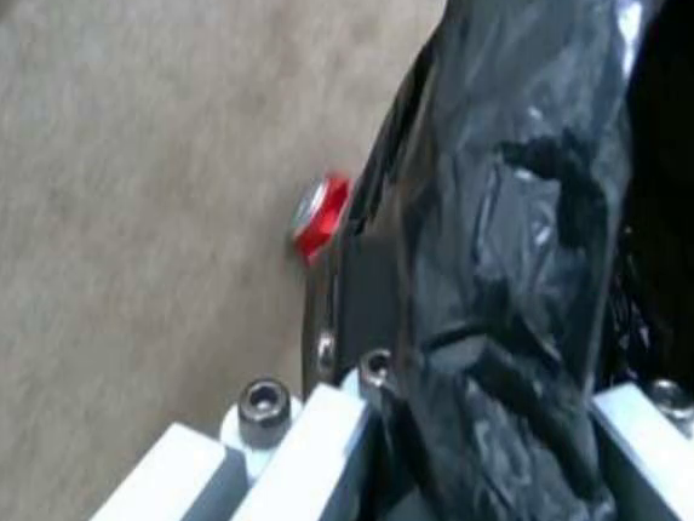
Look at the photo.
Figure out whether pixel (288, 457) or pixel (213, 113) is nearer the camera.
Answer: pixel (288, 457)
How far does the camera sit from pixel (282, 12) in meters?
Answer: about 0.602 meters
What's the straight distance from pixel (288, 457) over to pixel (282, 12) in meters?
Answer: about 0.566 meters
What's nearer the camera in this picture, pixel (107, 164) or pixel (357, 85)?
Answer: pixel (107, 164)
